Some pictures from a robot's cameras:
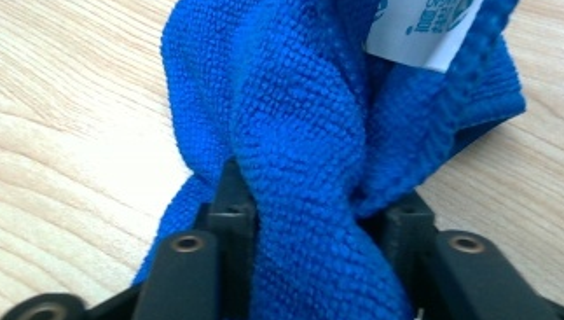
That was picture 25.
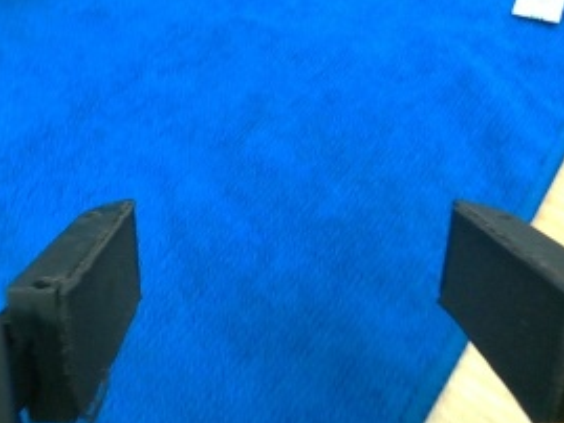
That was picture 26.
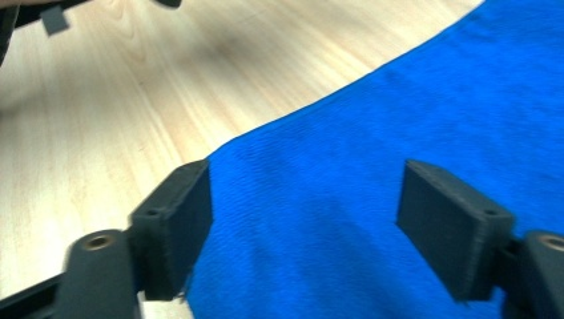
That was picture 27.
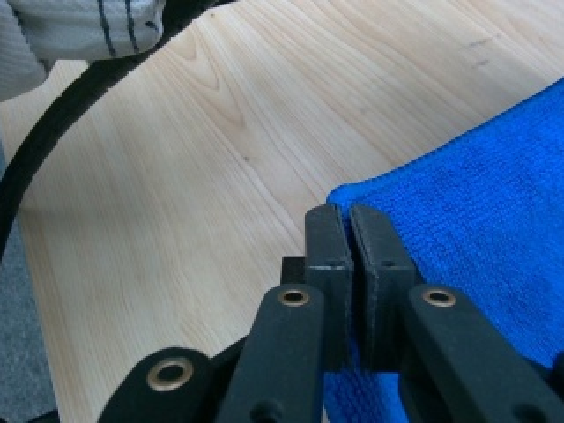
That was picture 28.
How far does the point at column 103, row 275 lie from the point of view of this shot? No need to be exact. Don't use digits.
eighteen centimetres
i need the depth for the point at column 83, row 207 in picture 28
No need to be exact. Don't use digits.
twenty-one centimetres
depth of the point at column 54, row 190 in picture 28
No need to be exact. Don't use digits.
twenty-one centimetres
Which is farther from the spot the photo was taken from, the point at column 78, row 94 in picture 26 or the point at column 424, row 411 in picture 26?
the point at column 78, row 94 in picture 26
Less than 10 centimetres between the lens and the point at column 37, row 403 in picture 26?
yes
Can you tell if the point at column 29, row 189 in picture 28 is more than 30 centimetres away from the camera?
no
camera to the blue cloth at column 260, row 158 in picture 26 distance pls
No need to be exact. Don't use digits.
seventeen centimetres
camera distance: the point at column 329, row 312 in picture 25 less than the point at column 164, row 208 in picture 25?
yes
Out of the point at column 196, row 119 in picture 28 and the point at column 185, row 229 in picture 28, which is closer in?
the point at column 185, row 229 in picture 28
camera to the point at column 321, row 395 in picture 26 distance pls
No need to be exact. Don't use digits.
thirteen centimetres
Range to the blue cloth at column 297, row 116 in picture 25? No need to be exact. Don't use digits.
eight centimetres
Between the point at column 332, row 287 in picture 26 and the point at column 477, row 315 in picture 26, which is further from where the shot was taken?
the point at column 332, row 287 in picture 26
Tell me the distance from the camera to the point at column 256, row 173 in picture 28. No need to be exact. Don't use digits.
twenty-one centimetres
